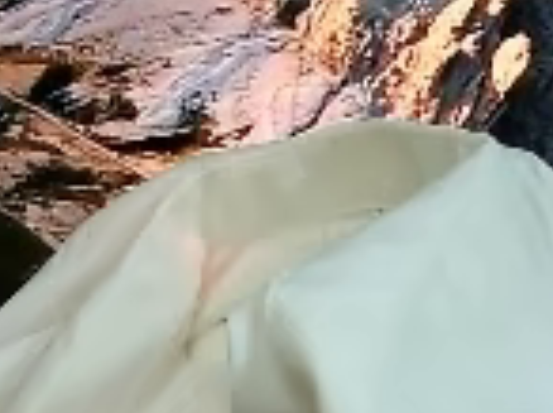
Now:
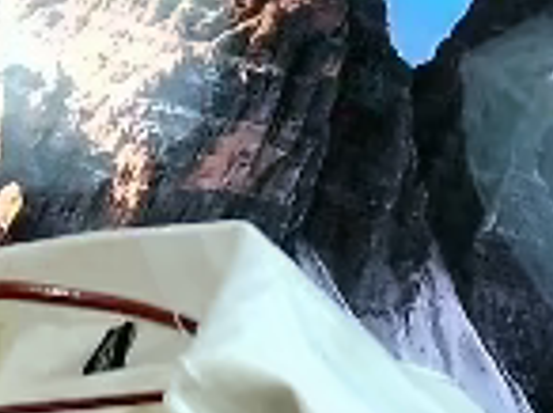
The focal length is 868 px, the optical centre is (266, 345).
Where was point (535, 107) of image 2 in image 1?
out of view
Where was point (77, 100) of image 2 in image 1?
out of view
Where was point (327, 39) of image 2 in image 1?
out of view
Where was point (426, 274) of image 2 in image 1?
out of view
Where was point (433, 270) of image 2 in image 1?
out of view
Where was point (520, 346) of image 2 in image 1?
out of view
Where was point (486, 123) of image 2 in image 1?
out of view
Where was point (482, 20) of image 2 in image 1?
out of view
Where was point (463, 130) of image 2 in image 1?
out of view
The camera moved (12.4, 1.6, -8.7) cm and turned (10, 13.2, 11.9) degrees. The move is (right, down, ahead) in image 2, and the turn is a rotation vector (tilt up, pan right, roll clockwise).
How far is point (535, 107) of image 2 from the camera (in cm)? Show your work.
Match in image 1: out of view, so can't triangulate
Depth by eye ≈ 42.8 cm
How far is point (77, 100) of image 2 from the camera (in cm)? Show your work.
Match in image 1: out of view, so can't triangulate
Depth by eye ≈ 44.3 cm
